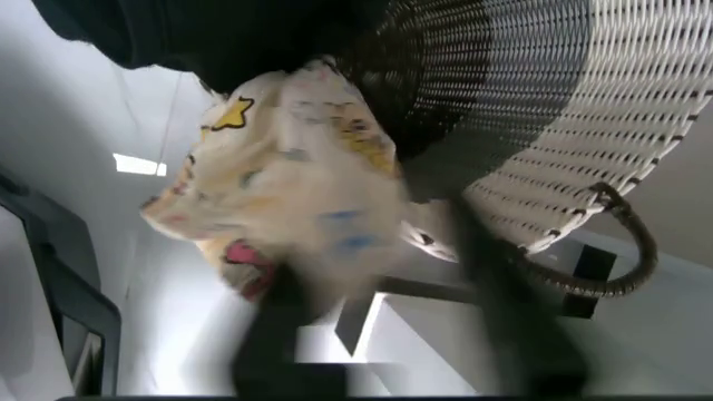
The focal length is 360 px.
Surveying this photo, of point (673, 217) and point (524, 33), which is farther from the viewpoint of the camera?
point (673, 217)

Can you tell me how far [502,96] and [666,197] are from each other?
0.594 m

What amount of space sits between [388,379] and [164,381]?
42.0 cm

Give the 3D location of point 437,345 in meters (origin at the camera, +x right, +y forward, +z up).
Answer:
(0.132, 0.567, -0.232)

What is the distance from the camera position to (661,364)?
0.888 metres

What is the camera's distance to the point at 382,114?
2.223ft

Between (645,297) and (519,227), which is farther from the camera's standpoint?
(645,297)

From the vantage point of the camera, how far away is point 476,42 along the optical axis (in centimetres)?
60.4

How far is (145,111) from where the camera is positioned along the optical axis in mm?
547

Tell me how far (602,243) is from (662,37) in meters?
0.667

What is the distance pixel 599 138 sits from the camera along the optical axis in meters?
0.413

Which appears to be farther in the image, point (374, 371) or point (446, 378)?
point (374, 371)

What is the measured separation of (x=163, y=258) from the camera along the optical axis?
614mm

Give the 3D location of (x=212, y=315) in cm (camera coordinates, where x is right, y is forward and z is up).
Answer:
(-26.8, 67.6, -22.0)

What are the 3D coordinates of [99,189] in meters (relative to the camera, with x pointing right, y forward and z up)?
(-0.390, 0.546, 0.015)

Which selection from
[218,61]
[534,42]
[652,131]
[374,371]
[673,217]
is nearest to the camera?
[218,61]

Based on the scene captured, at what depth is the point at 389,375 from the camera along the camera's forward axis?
0.620 metres

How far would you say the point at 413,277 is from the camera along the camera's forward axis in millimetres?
837

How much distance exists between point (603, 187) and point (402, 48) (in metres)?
0.444

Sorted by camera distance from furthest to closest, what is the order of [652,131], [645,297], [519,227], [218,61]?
[645,297]
[652,131]
[519,227]
[218,61]

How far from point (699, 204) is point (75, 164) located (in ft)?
3.986

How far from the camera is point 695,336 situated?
860 mm

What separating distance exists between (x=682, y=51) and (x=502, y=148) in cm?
21.4
